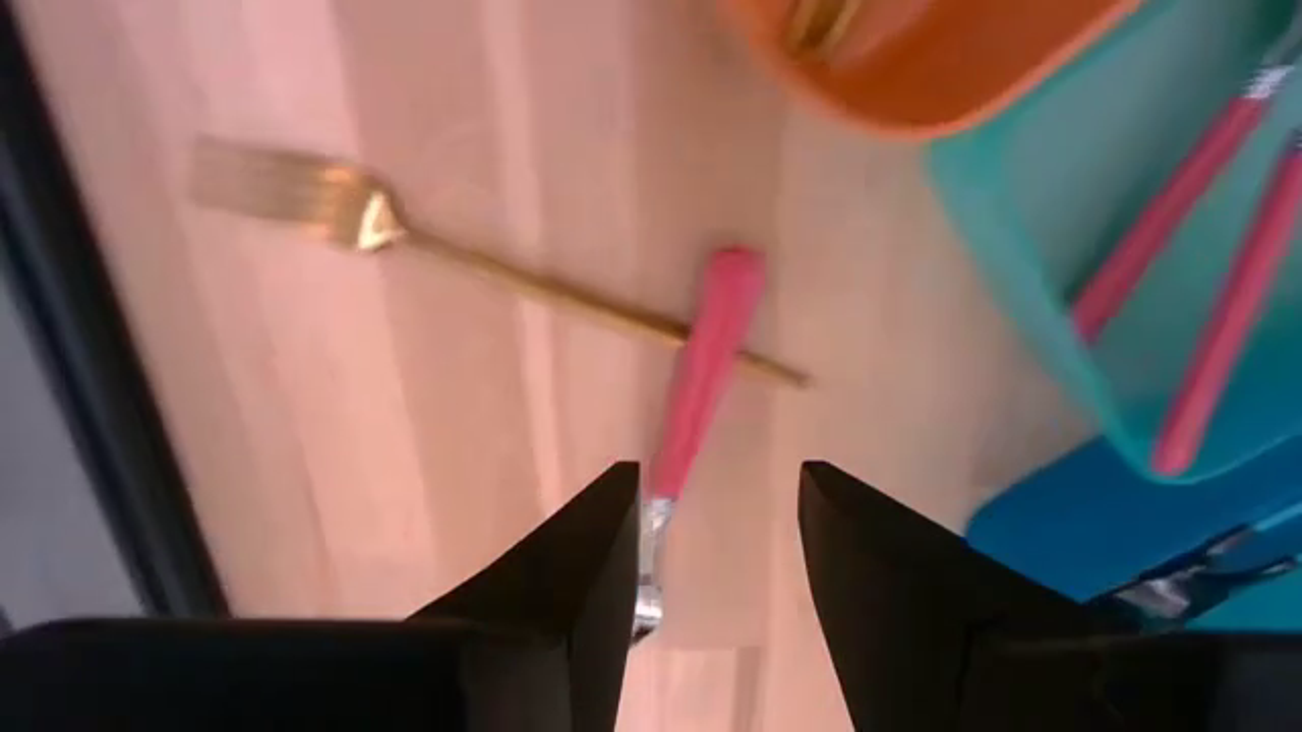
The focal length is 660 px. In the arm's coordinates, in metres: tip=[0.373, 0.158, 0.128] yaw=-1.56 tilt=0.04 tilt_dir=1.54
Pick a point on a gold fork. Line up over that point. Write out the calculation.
Gold fork: at (511, 275)
Going straight down, the gripper lands at: (701, 305)
Offset right in the image ≈ -0.066 m
Offset up in the image ≈ 0.009 m
Image right, in the arm's axes = (cos(yaw), sin(yaw)) = (cos(-1.56), sin(-1.56)) = (0.011, -1.000)
Image up, in the arm's axes = (-sin(yaw), cos(yaw)) = (1.000, 0.011)
Move = offset right · image right + offset up · image up = -0.066 · (0.011, -1.000) + 0.009 · (1.000, 0.011) = (0.008, 0.066) m
New position = tip + move = (0.373, 0.158) + (0.008, 0.066) = (0.381, 0.224) m
Length of the move = √(0.008² + 0.066²) = 0.066 m
Lined up already (within 0.02 m)? 0.066 ≥ 0.02, so no
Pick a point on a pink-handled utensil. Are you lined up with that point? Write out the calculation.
Pink-handled utensil: at (696, 367)
Going straight down, the gripper lands at: (701, 305)
Offset right in the image ≈ -0.001 m
Offset up in the image ≈ -0.022 m
Image right, in the arm's axes = (cos(yaw), sin(yaw)) = (cos(-1.56), sin(-1.56)) = (0.011, -1.000)
Image up, in the arm's axes = (-sin(yaw), cos(yaw)) = (1.000, 0.011)
Move = offset right · image right + offset up · image up = -0.001 · (0.011, -1.000) + (-0.022) · (1.000, 0.011) = (-0.022, 0.001) m
New position = tip + move = (0.373, 0.158) + (-0.022, 0.001) = (0.351, 0.159) m
Length of the move = √((-0.022)² + 0.001²) = 0.022 m
Lined up (within 0.02 m)? 0.022 ≥ 0.02, so no
